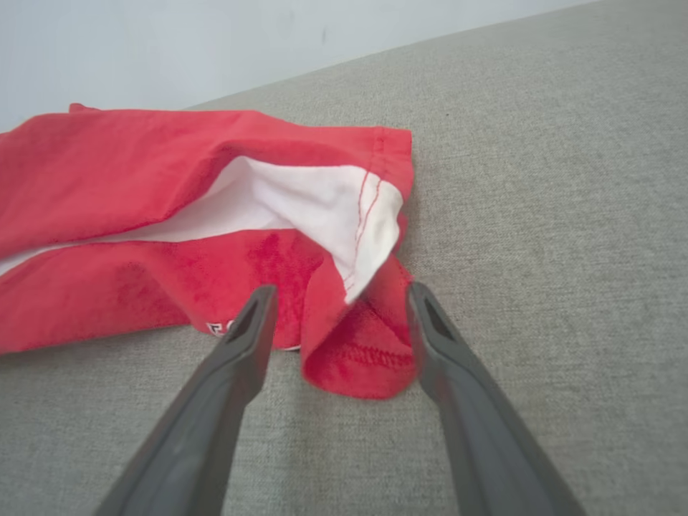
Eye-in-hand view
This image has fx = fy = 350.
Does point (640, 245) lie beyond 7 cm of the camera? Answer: yes
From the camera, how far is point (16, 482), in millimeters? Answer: 134 mm
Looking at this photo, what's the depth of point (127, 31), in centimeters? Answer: 53.2 cm
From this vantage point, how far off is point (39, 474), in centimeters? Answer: 13.3 cm
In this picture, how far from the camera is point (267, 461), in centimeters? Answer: 10.9 cm
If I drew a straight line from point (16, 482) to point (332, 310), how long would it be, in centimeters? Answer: 15.5 cm
